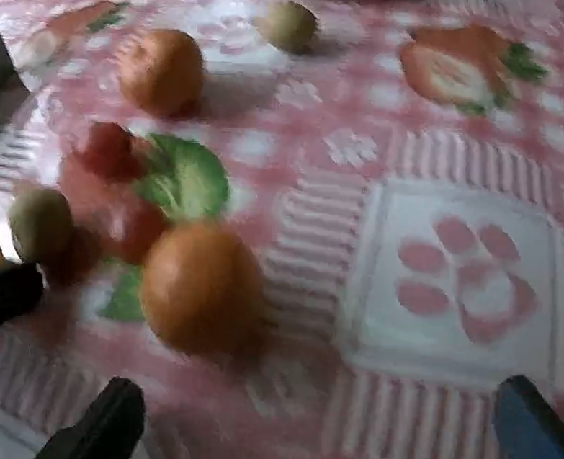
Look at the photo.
In camera coordinates, the orange at <200, 288> has a depth of 107 mm.
The real-world distance between the orange at <200, 288> and the surface at <468, 251> is approximately 87 mm.
The range from the camera to the surface at <150, 8> is 257 mm.
The depth of the surface at <457, 81> is 189 mm.
Along the camera's viewing axis, the surface at <203, 305> is 107 mm out.
Looking at the surface at <468, 251> and the surface at <155, 287>, the one further back is the surface at <468, 251>.
